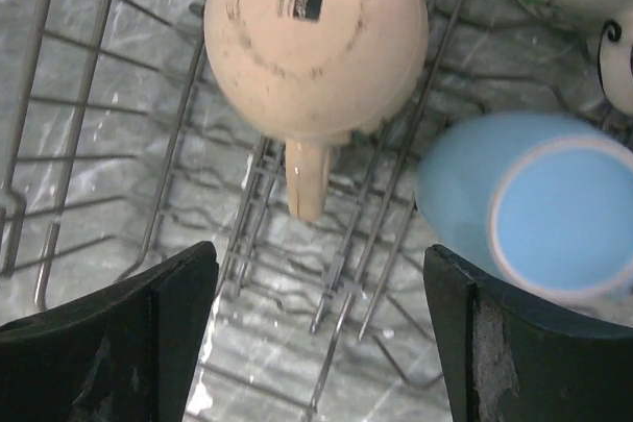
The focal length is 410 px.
If the mug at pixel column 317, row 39 and the light blue cup traded places, would the mug end up to the left or right of the light blue cup?
1. left
2. right

2

Suppose the robot wants the light blue cup dead centre in its view. Should it rotate the camera right or left?
1. right
2. left

1

Rotating the picture 90 degrees counterclockwise, which would sit farther left, the mug or the light blue cup?
1. the mug
2. the light blue cup

1

